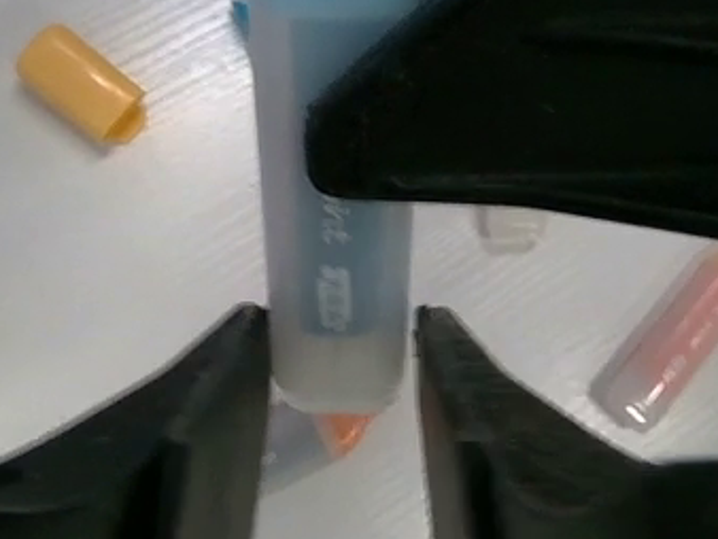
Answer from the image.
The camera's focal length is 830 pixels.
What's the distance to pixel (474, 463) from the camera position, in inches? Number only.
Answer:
3
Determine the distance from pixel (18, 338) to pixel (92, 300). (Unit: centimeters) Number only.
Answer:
3
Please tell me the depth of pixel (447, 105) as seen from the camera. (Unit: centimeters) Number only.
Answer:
11
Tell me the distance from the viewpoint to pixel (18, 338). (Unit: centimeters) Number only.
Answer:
29
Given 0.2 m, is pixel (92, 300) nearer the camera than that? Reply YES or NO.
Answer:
NO
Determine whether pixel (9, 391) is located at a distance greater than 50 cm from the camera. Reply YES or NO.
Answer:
NO
